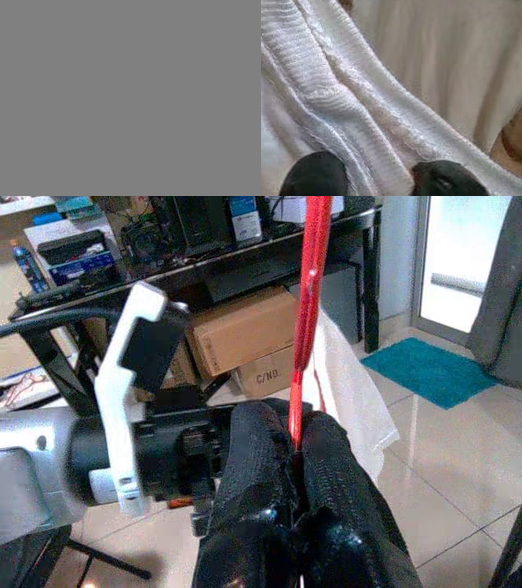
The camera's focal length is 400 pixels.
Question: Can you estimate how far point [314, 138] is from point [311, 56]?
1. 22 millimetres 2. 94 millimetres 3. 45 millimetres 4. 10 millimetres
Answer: 1.

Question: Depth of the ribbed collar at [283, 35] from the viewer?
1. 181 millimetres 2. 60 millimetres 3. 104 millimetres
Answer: 3.

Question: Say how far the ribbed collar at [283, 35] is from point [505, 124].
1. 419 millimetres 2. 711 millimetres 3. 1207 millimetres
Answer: 1.

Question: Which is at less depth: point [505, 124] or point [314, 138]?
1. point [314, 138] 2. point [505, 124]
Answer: 1.

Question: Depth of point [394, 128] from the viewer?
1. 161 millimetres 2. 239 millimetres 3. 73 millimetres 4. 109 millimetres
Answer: 4.

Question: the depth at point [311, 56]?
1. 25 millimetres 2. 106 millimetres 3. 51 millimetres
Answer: 2.

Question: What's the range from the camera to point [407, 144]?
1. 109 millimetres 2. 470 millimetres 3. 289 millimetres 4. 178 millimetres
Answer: 1.

